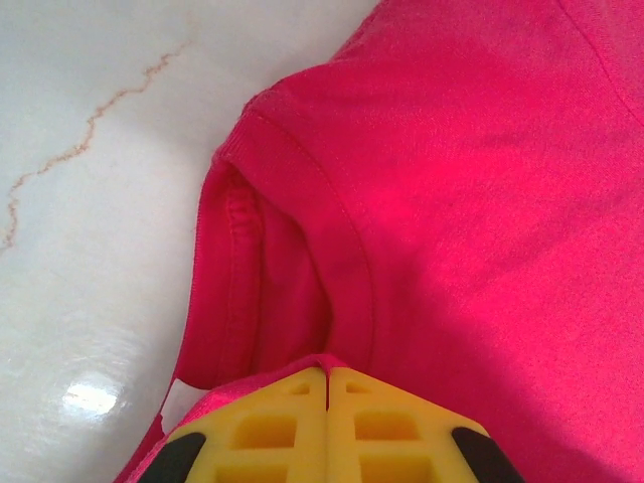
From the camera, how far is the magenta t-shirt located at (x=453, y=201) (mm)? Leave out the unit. 145
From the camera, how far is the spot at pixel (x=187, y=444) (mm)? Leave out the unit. 60
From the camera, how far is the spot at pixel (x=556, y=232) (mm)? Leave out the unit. 158
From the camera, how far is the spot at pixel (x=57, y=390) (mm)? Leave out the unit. 138
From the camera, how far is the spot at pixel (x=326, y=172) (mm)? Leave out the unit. 124
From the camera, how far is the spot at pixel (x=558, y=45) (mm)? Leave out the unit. 141
